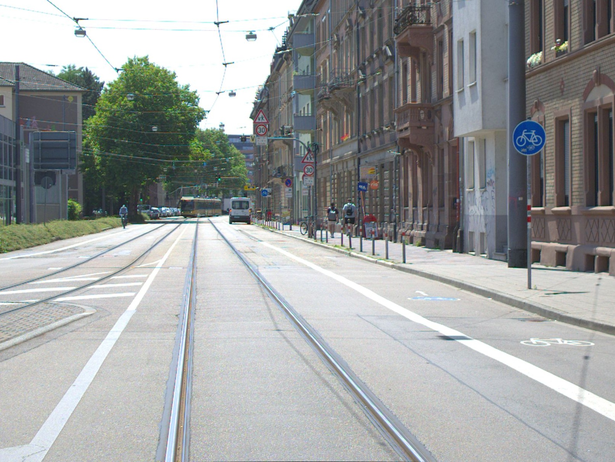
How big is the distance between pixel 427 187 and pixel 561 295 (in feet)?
94.6

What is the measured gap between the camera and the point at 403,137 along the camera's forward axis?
179 ft

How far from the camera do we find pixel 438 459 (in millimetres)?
8146

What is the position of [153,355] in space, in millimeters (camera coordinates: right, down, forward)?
(-1552, 1253, 13321)

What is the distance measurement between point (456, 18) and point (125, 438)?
35.5 meters

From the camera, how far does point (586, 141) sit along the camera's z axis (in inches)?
1103

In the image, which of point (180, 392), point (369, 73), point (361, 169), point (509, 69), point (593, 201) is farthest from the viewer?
point (361, 169)

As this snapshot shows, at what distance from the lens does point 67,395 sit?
10.6m

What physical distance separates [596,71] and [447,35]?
57.0 feet

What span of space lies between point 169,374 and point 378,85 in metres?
51.5

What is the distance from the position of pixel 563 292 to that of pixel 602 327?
15.9 ft

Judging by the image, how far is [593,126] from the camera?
2732cm

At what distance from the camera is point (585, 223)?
92.3ft

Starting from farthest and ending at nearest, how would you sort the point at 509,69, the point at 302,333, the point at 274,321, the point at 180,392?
the point at 509,69, the point at 274,321, the point at 302,333, the point at 180,392

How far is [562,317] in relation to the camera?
1871cm

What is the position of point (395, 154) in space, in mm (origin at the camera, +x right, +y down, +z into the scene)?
(3793, -3273, 56993)

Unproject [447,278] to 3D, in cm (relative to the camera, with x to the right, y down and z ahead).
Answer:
(295, 100, 2783)

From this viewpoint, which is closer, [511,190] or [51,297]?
[51,297]

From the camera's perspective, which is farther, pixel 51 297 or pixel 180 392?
pixel 51 297

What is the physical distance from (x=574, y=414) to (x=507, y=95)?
2518 cm

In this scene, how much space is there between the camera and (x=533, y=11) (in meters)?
29.7

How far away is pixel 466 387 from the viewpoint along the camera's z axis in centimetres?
1113

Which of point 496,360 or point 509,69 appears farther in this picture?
point 509,69
